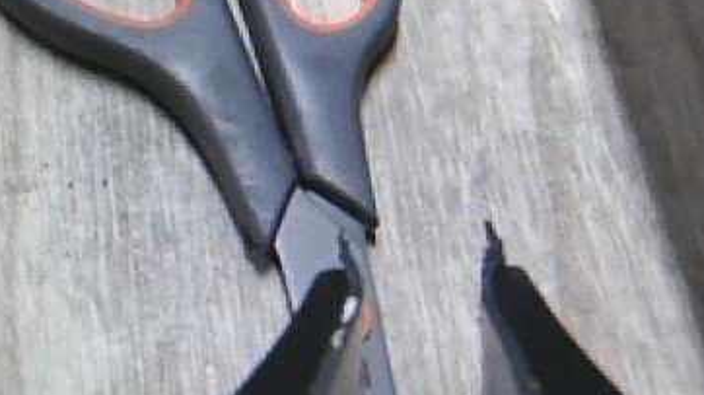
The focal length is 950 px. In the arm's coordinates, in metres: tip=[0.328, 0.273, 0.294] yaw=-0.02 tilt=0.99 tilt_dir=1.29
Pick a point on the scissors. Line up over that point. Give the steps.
Scissors: pixel (282, 148)
Going straight down, the gripper lands at: (436, 337)
Offset right in the image ≈ -0.012 m
Offset up in the image ≈ 0.048 m
Image right, in the arm's axes = (cos(yaw), sin(yaw)) = (cos(-0.02), sin(-0.02)) = (1.000, -0.020)
Image up, in the arm's axes = (-sin(yaw), cos(yaw)) = (0.020, 1.000)
Move = offset right · image right + offset up · image up = -0.012 · (1.000, -0.020) + 0.048 · (0.020, 1.000) = (-0.011, 0.048) m
Target = tip + move = (0.328, 0.273) + (-0.011, 0.048) = (0.317, 0.321) m
Distance to move = √((-0.011)² + 0.048²) = 0.049 m
Lined up before the move (within 0.02 m)? 0.049 ≥ 0.02, so no
